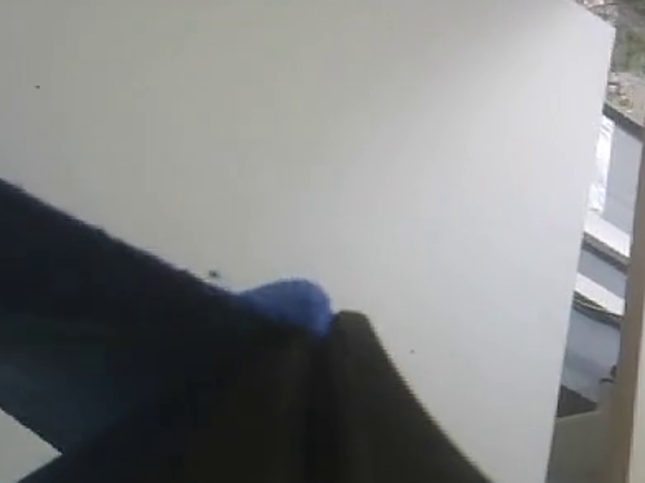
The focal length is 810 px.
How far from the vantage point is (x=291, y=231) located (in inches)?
20.80

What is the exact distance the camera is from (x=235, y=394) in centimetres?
9.2

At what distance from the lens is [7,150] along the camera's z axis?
46.0 cm

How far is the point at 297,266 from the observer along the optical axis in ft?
1.714

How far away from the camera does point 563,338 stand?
0.606 m

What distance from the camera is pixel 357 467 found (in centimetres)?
8.0

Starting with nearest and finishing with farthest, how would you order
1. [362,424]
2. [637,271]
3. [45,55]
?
[362,424]
[45,55]
[637,271]

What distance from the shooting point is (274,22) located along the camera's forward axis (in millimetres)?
582

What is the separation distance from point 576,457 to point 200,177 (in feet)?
1.323

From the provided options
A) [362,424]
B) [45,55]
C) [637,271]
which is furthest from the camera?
[637,271]

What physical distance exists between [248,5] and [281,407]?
52.4 centimetres

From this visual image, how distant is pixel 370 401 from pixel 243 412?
0.014 meters

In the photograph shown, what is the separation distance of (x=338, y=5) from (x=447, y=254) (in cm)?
21.0

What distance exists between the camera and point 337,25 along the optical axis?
611 mm

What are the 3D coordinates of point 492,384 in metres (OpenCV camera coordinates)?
(0.114, 0.095, 0.562)

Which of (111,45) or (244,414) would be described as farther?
(111,45)

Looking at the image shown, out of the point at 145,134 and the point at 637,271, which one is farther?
the point at 637,271

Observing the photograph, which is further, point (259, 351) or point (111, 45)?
point (111, 45)

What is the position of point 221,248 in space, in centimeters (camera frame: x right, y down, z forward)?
(-6.2, 0.4, 50.1)

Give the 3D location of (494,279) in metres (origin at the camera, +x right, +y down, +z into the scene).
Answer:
(0.124, 0.027, 0.595)

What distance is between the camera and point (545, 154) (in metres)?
0.669

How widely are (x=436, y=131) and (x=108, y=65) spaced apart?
252 mm
